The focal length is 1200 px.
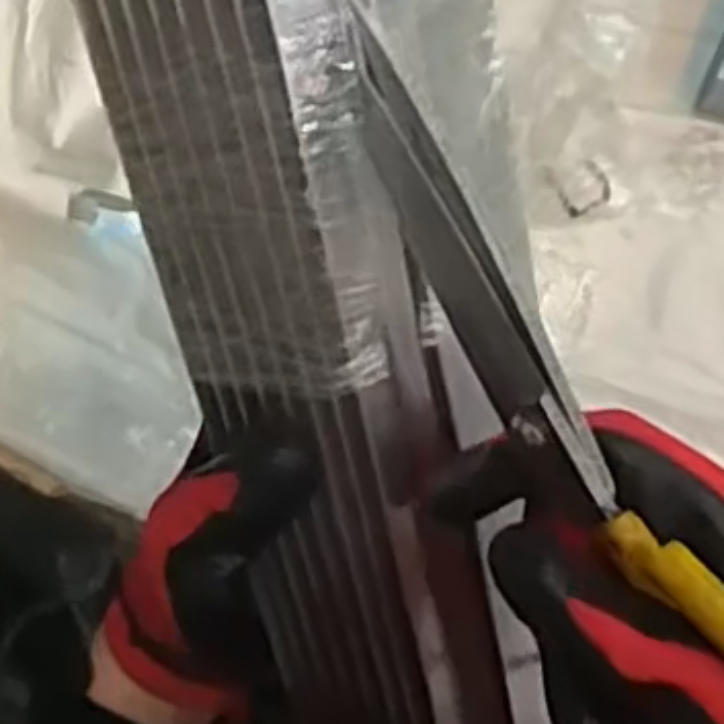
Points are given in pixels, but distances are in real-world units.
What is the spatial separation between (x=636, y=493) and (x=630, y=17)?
0.690 m

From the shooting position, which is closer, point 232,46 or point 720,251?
point 232,46

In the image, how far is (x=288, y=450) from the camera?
0.323 m

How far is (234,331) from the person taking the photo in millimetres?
315

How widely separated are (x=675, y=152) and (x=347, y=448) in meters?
0.624

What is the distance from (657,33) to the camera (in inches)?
35.00

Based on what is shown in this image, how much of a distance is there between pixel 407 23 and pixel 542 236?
56.3cm

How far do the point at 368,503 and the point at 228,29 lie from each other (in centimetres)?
13.2

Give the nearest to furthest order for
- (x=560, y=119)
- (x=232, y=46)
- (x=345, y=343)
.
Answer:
(x=232, y=46) < (x=345, y=343) < (x=560, y=119)

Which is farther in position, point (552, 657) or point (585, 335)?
point (585, 335)

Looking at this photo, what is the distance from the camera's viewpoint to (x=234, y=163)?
28.4 cm

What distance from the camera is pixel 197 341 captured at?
1.077ft

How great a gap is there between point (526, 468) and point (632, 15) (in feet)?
2.241

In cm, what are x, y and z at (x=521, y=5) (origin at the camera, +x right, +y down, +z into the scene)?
(11.9, -26.4, 86.9)

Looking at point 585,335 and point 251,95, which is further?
point 585,335

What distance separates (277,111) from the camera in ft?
0.877

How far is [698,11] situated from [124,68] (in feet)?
2.334

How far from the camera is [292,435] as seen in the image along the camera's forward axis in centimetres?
32.1

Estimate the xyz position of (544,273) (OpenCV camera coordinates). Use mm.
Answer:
(125, -61, 820)

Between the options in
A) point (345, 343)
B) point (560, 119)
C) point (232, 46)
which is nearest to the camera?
point (232, 46)

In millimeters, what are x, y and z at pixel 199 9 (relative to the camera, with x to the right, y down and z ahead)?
(-37, -79, 265)

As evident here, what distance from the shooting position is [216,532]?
33.7cm

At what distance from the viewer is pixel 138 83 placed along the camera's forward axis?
286 millimetres
